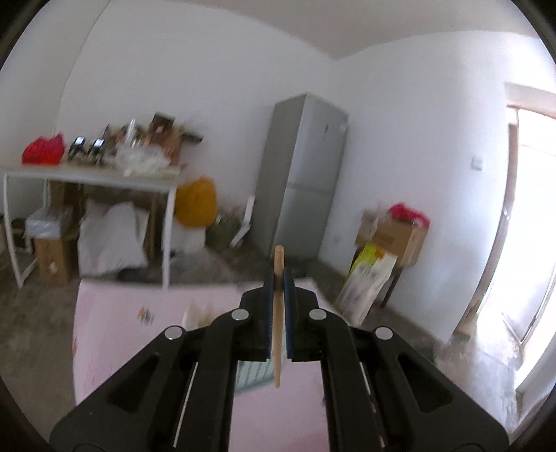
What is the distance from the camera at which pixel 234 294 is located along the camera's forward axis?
1.889ft

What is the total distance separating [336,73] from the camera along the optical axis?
2.281m

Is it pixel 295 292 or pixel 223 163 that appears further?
pixel 223 163

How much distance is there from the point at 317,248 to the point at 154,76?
99.71 inches

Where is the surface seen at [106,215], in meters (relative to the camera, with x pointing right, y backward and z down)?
(-1.137, -1.064, -0.038)

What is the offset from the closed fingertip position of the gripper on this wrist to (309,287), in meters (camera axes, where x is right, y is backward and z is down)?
(0.106, -0.595, 0.198)

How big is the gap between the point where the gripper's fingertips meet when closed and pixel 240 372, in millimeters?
227

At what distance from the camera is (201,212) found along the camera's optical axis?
5.473 feet

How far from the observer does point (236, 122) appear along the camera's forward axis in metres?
2.059

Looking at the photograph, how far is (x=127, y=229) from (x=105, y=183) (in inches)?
25.03

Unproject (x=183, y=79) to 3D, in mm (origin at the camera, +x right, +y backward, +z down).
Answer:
(-968, -1649, -1426)

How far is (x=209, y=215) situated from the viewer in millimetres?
1739

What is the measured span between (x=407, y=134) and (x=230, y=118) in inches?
68.19

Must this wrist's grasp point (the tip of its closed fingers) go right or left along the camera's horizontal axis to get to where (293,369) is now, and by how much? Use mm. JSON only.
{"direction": "right", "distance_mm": 27}

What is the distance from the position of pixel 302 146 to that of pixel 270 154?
1.373 ft

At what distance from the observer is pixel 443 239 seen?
124.1cm

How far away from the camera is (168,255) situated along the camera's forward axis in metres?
0.919

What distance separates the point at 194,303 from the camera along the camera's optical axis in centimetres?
48.4

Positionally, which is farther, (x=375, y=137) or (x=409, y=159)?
(x=375, y=137)

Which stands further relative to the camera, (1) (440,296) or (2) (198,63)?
(2) (198,63)

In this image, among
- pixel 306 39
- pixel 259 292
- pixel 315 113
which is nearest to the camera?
pixel 259 292

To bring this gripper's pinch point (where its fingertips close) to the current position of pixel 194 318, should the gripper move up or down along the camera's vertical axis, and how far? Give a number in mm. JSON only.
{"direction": "down", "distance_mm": 190}

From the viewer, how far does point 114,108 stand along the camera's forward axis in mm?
1390

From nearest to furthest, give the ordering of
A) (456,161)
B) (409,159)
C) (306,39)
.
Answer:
1. (456,161)
2. (409,159)
3. (306,39)

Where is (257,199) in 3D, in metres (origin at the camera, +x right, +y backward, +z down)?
(-0.239, -2.291, -0.239)

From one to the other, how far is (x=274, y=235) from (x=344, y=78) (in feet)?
6.958

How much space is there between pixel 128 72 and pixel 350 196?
8.681 ft
